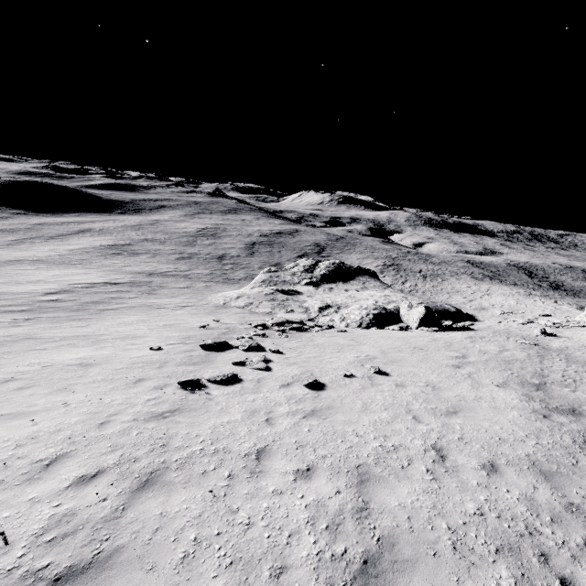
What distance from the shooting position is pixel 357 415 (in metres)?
8.27

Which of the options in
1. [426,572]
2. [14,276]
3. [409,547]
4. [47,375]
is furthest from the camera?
[14,276]

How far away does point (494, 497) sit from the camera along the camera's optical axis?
18.5ft

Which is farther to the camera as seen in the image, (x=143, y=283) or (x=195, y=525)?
(x=143, y=283)

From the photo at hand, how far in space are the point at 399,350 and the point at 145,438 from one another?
12.1m

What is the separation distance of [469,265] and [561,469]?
84.5 meters

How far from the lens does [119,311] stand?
22281 millimetres

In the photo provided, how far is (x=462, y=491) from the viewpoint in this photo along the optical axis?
18.7 feet

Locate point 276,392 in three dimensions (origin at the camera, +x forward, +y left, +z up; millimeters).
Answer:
(9555, 552, -3240)

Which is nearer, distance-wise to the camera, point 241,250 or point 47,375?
point 47,375

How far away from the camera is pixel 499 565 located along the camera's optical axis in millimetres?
4387

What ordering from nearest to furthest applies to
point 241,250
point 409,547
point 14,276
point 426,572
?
point 426,572
point 409,547
point 14,276
point 241,250

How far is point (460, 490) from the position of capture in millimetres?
5727

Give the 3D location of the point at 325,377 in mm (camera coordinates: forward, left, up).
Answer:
(10930, -1213, -3159)

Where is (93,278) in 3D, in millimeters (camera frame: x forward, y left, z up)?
(35250, 23959, 1707)

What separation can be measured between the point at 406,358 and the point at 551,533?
870 cm

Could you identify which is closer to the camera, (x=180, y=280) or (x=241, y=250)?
(x=180, y=280)

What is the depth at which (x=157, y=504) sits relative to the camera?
500cm

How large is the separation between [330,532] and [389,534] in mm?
961

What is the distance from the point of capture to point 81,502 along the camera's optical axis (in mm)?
4973

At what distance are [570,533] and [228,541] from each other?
578 cm

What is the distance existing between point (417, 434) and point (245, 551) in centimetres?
501

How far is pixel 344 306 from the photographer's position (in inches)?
1203
